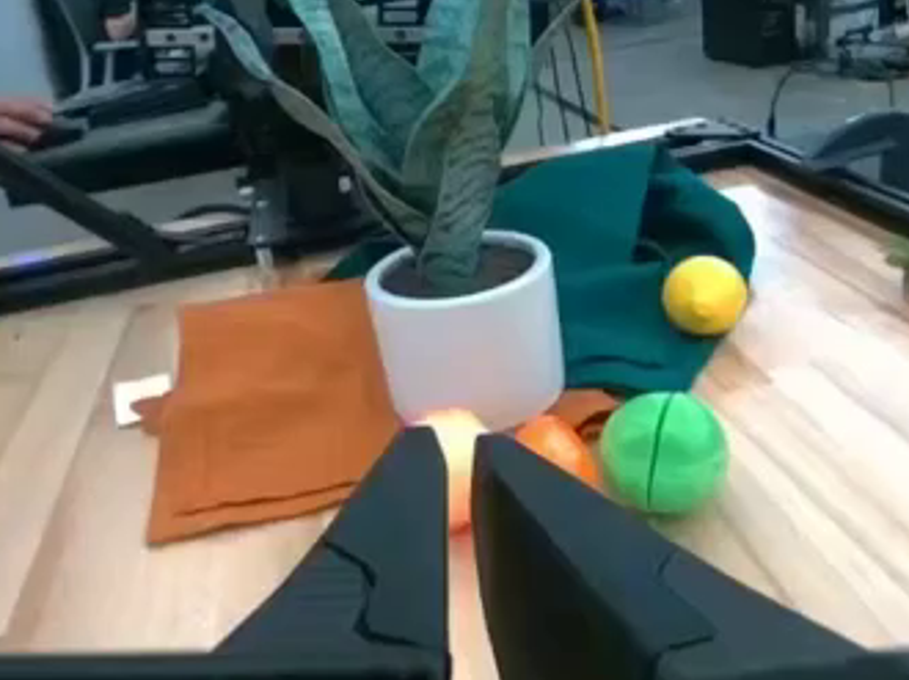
Estimate the yellow lemon seen at (706, 284)'s real width, not how big it looks in the image.
(a) 3.5 inches
(b) 1.7 inches
(b) 1.7 inches
Report the depth value at the yellow lemon seen at (706, 284).
(a) 8.8 inches
(b) 19.1 inches
(c) 5.9 inches
(d) 12.9 inches
(b) 19.1 inches
